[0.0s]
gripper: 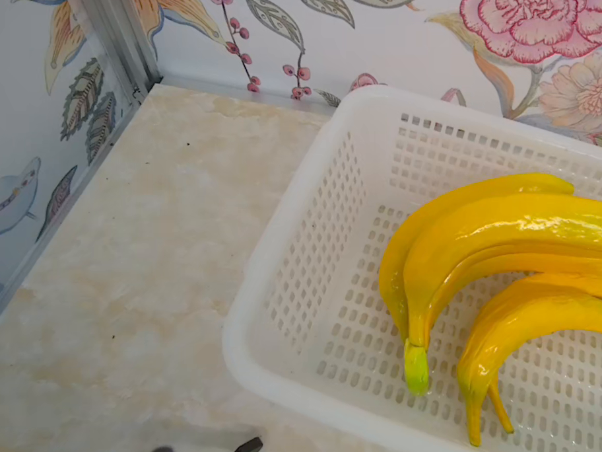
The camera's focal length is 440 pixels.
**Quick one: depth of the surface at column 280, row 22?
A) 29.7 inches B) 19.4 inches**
B

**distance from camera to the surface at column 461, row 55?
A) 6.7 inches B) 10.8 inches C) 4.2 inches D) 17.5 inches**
D

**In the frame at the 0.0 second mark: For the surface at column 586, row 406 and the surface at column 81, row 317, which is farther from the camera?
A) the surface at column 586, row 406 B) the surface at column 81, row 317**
B

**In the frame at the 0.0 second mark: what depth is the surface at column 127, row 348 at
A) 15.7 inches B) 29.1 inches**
A

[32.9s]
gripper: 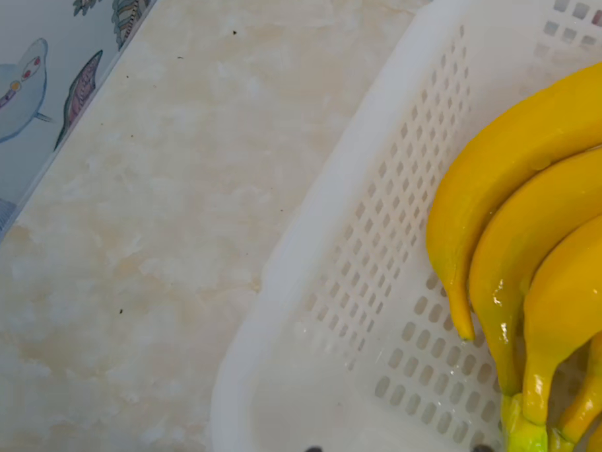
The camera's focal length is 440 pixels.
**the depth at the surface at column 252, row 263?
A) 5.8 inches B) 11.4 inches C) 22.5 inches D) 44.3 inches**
B

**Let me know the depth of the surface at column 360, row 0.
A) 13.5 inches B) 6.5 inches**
A

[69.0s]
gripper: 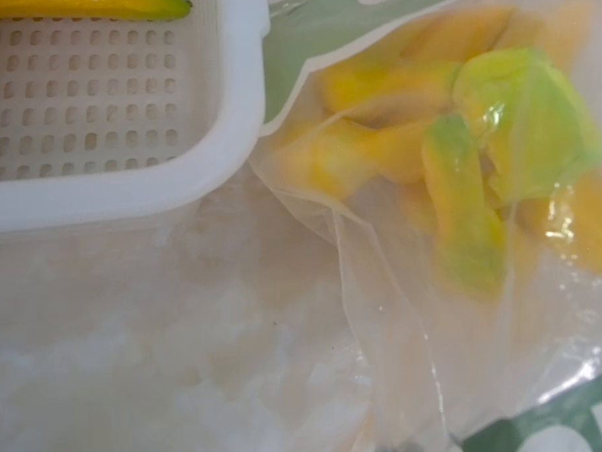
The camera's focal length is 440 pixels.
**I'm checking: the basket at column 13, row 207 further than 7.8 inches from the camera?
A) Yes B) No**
B

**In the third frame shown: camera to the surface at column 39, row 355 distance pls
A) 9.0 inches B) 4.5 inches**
A

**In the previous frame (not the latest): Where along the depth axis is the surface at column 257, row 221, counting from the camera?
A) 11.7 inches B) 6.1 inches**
A

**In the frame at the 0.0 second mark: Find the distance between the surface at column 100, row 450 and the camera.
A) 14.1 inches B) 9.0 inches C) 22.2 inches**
A

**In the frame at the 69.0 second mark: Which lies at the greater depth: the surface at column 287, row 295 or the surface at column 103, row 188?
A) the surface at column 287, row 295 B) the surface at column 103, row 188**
A

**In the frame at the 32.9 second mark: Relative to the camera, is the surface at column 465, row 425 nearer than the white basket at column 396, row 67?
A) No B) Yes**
A

